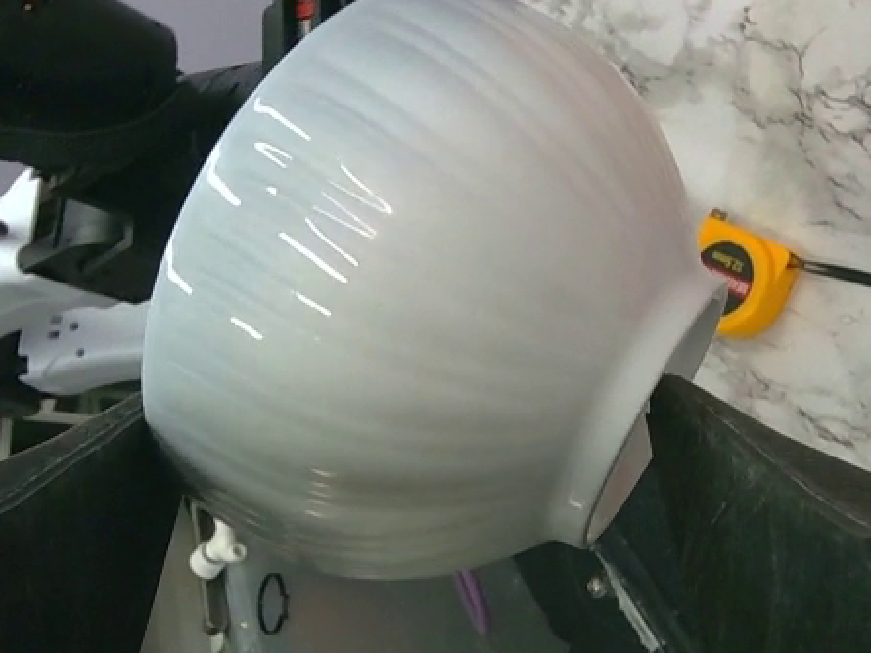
From the image, the width of the white bowl is estimated at 2.9 inches.
The distance between the lens and the white bowl is 4.1 inches.
